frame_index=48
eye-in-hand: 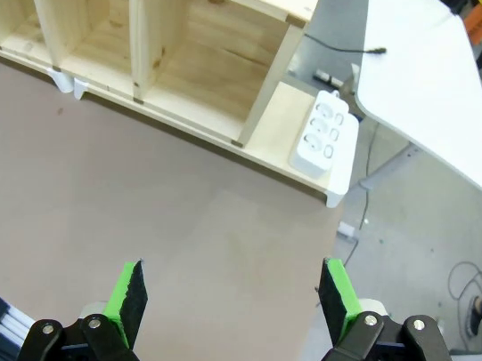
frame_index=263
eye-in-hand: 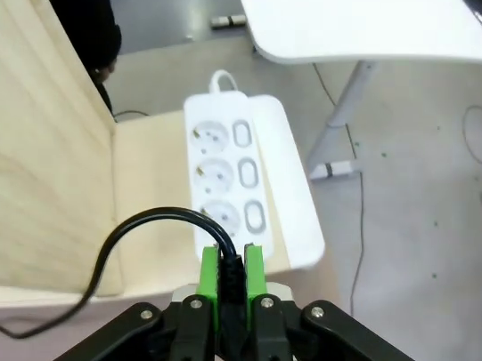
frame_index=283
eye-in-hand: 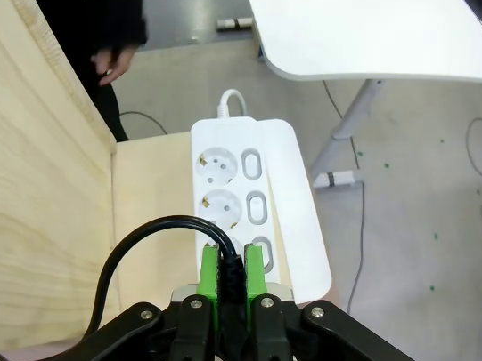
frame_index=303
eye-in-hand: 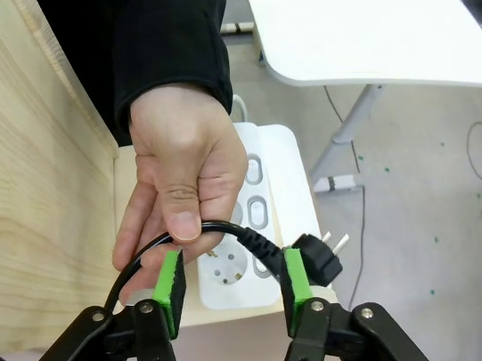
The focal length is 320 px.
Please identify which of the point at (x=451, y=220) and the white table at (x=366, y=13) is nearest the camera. The white table at (x=366, y=13)
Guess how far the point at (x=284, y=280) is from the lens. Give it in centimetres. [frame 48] 53.9 cm
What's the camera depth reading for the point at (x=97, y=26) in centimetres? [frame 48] 57.2 cm
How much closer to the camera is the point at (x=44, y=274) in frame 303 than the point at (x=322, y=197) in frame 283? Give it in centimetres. 120.4 cm
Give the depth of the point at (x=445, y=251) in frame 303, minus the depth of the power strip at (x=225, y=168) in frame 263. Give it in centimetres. 98.9 cm
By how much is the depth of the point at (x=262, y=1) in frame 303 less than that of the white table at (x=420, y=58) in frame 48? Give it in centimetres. 43.9 cm
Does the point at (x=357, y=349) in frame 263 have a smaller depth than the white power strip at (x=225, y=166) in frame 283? Yes
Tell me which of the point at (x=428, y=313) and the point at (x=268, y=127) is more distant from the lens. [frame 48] The point at (x=428, y=313)
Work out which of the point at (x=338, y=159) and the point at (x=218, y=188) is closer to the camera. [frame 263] The point at (x=218, y=188)
